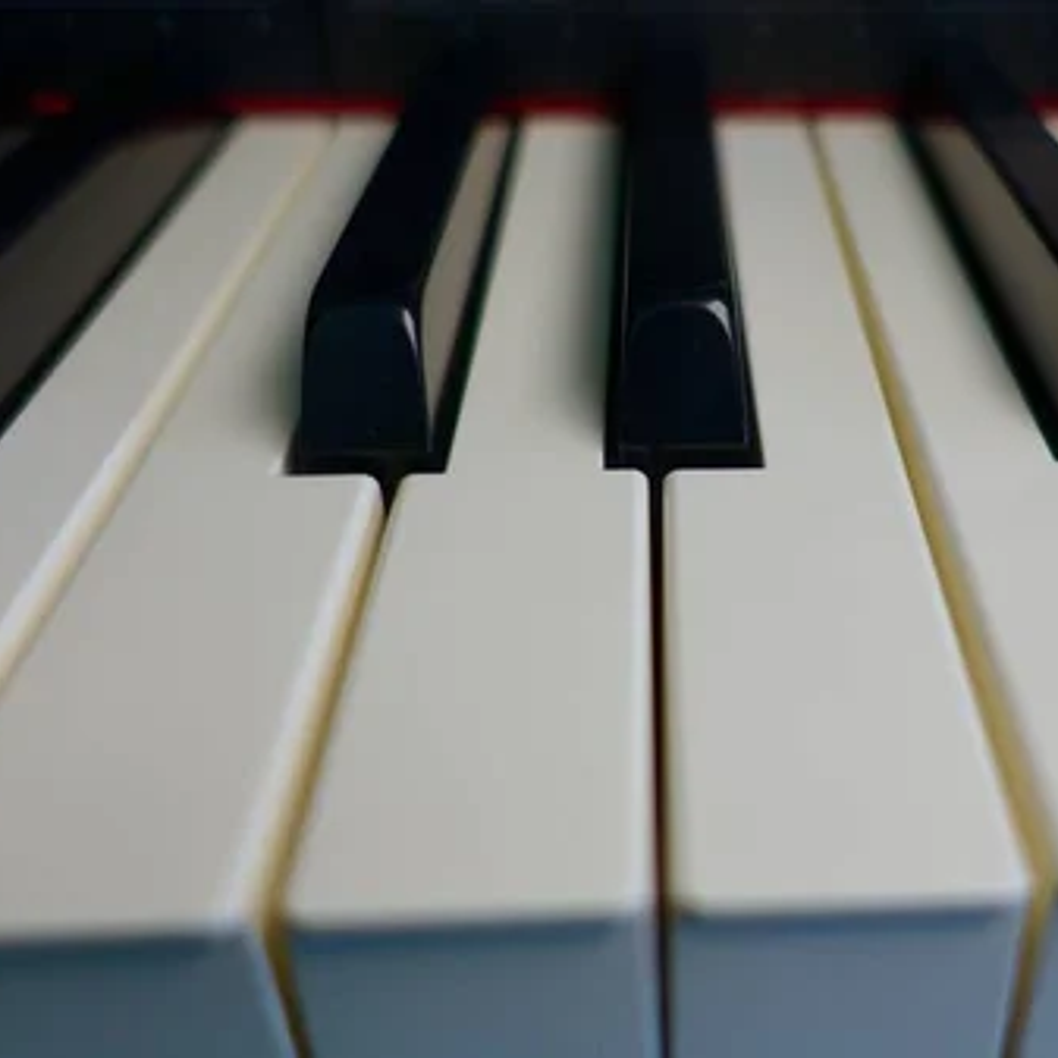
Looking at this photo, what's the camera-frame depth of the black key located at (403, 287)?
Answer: 21.7 centimeters.
